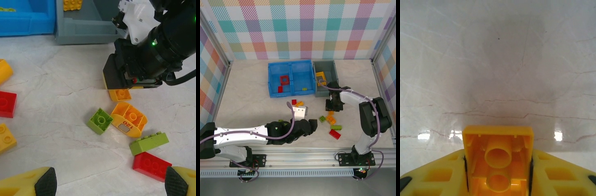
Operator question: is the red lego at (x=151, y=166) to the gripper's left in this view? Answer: no
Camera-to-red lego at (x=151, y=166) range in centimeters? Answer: ~29.6 centimeters
